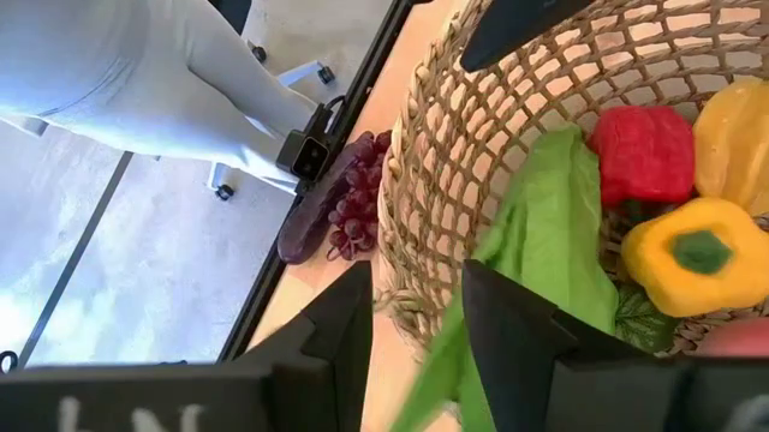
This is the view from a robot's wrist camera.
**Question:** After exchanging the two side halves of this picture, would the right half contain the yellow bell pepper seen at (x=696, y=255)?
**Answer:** No

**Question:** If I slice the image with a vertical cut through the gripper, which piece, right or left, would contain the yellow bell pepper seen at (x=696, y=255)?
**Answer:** Right

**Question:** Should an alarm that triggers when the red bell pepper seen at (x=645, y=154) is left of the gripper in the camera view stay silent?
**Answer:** Yes

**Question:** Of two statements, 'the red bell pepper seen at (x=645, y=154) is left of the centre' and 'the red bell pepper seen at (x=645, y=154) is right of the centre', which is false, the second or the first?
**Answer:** The first

